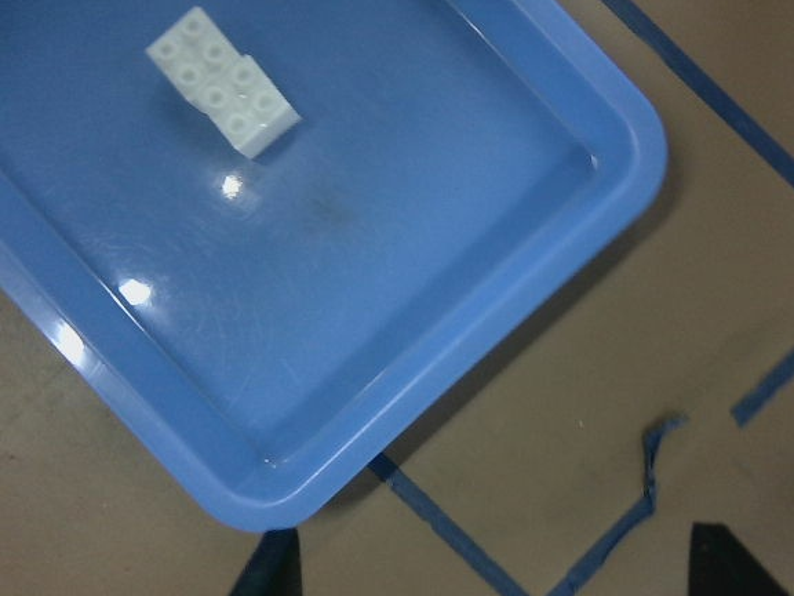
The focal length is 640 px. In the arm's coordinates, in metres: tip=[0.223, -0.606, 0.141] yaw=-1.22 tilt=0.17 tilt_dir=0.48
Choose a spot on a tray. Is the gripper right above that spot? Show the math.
Tray: at (268, 312)
Going straight down, the gripper lands at: (479, 452)
Error right in the picture ≈ -0.101 m
Error up in the picture ≈ 0.068 m
Picture right, in the arm's axes = (cos(yaw), sin(yaw)) = (cos(-1.22), sin(-1.22)) = (0.344, -0.939)
Picture up, in the arm's axes = (-sin(yaw), cos(yaw)) = (0.939, 0.344)
Move = error right × picture right + error up × picture up = -0.101 × (0.344, -0.939) + 0.068 × (0.939, 0.344) = (0.029, 0.118) m
Target = tip + move = (0.223, -0.606) + (0.029, 0.118) = (0.252, -0.488) m
Length of the move = √(0.029² + 0.118²) = 0.122 m
Lined up (within 0.02 m)? 0.122 ≥ 0.02, so no
